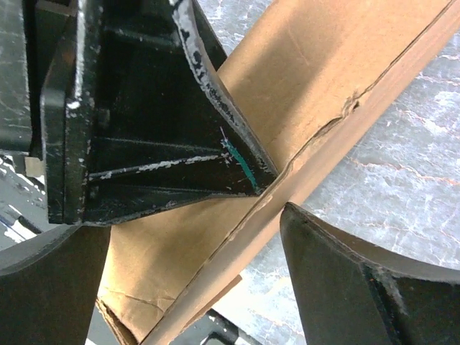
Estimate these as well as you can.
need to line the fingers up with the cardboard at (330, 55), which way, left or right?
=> That's right.
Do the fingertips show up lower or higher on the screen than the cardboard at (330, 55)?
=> The fingertips are lower in the shot.
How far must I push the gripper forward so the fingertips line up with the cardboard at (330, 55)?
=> That'd be 1.5 inches.
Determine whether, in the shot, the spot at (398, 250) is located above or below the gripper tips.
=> In the shot, the spot at (398, 250) is below the gripper tips.
